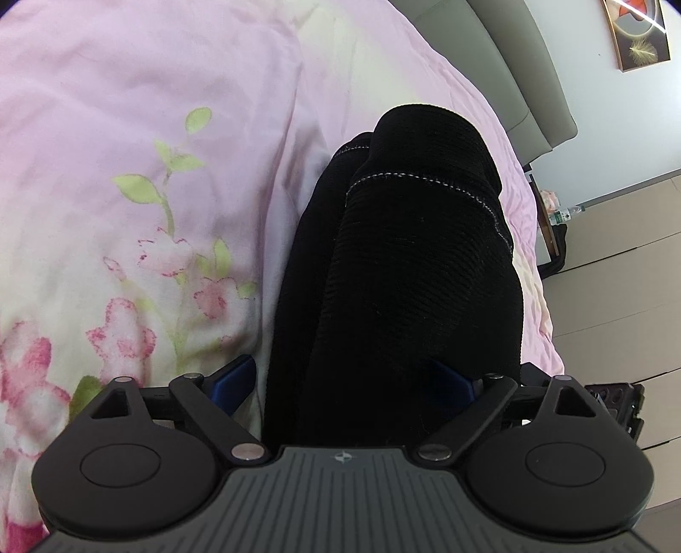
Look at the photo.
How far from the camera would you say the pink bedspread located at x=128, y=106 is, in cm?
12.1cm
How far from the camera would you say the black pants located at x=409, y=264 is, in cm?
11.7cm
How far from the camera would you say the surface at x=191, y=252 is, in cm?
13.4cm
How far from the camera would you say the surface at x=210, y=300 is, in cm?
13.6cm
How far from the camera would you say the surface at x=108, y=190 is, in cm?
10.8cm
How far from the camera would you say the surface at x=115, y=329 is, in cm?
9.9cm
Would you say the surface at x=482, y=199 or the surface at x=74, y=298 is farther from the camera?
The surface at x=482, y=199
